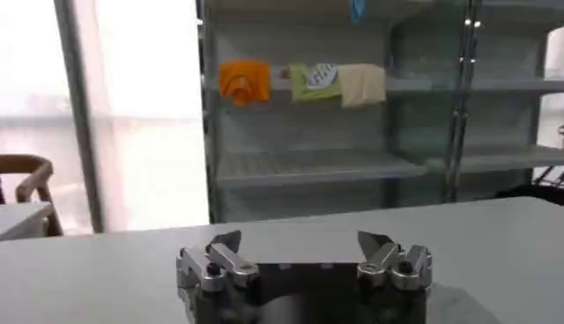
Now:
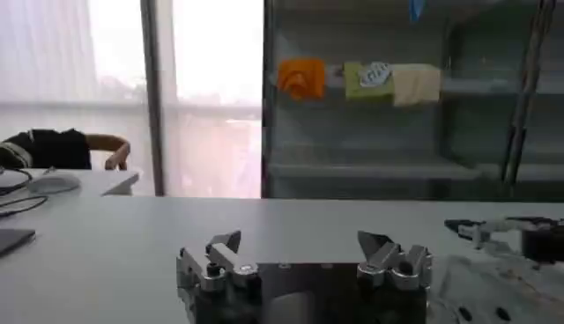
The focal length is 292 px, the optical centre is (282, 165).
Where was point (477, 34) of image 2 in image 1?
[415, 34]
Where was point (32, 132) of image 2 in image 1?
out of view
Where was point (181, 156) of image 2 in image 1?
[119, 172]
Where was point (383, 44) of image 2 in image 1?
[327, 44]
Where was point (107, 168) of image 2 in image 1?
[18, 196]
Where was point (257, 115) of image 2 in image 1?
[198, 123]
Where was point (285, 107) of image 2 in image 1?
[229, 113]
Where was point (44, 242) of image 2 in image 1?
out of view
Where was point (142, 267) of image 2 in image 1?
out of view
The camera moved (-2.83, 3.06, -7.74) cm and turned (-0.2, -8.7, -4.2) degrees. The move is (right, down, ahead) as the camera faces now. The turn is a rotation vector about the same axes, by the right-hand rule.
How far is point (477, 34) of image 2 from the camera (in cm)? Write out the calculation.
Same point in image 1: (415, 34)
Lens distortion: small
Without the rotation = (415, 34) rotated by (0.2, 8.7, 4.2) degrees = (484, 34)
Parallax in x = 484 - 477 = 7 px, too small to triangulate
Estimated depth ≈ 128.5 cm
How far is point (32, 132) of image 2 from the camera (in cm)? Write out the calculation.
Same point in image 1: out of view, so can't triangulate
Estimated depth ≈ 150.3 cm
